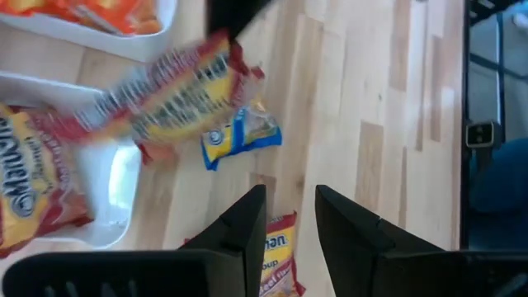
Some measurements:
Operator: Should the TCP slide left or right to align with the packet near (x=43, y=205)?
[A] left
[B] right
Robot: [A] left
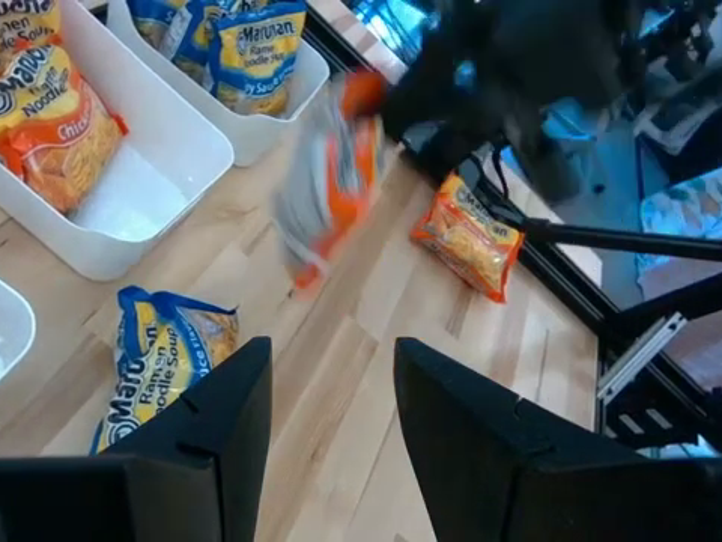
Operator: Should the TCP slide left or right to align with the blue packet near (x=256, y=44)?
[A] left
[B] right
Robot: [A] left
